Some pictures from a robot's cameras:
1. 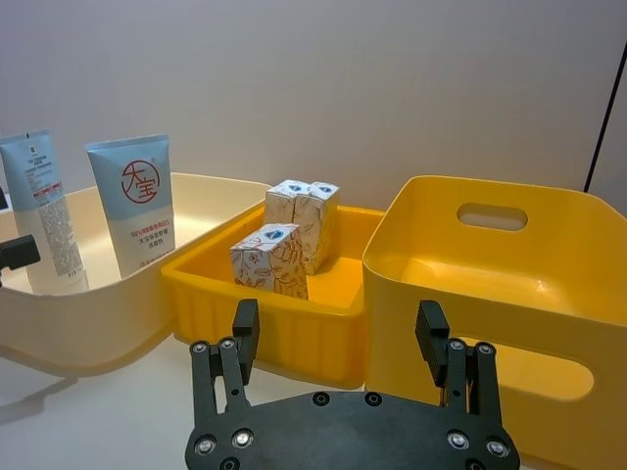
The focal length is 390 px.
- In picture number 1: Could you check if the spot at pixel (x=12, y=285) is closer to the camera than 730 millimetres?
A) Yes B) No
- A
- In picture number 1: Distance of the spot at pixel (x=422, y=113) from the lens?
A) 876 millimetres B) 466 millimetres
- B
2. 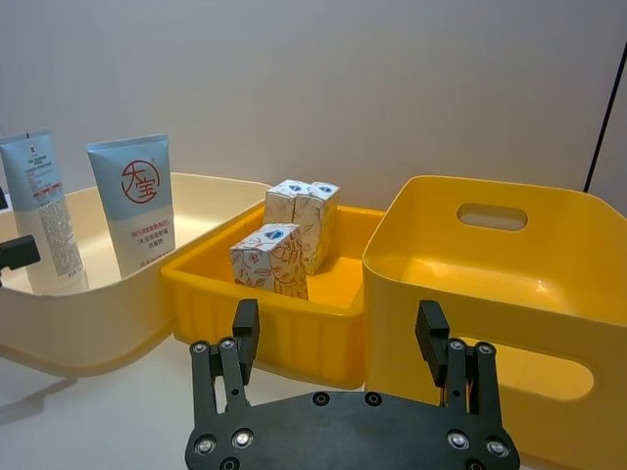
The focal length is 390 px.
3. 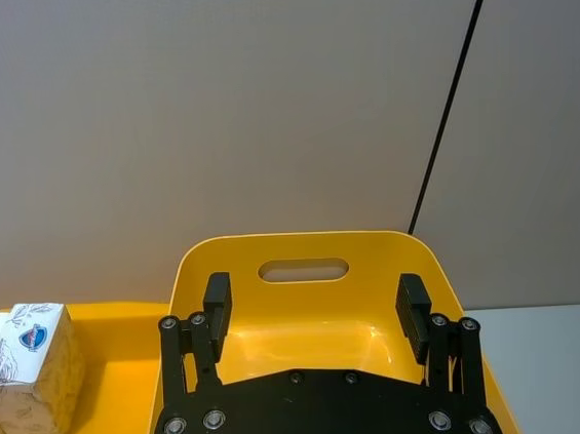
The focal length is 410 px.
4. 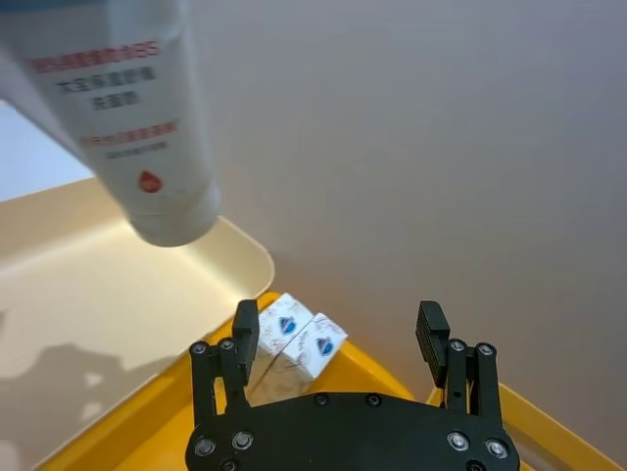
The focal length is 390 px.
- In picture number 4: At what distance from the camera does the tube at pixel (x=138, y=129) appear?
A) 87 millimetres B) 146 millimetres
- B
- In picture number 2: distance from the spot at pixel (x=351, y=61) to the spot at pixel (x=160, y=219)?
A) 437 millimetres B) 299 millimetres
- B
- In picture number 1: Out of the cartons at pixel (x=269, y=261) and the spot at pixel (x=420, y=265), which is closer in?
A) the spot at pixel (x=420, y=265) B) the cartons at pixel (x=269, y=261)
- B
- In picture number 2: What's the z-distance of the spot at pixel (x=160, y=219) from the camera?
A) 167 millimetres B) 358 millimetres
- B
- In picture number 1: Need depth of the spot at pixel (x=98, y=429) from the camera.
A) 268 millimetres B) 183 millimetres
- A
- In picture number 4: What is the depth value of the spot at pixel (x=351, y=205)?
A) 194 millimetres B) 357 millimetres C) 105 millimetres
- B
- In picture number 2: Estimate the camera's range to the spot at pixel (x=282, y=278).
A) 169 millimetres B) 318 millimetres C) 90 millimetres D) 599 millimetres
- B
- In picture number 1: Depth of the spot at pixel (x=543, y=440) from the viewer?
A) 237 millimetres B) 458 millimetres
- A
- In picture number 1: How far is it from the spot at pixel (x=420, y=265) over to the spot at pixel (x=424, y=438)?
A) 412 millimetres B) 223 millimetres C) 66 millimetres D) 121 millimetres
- A
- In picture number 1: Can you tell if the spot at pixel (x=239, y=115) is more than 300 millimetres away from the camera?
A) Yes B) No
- A
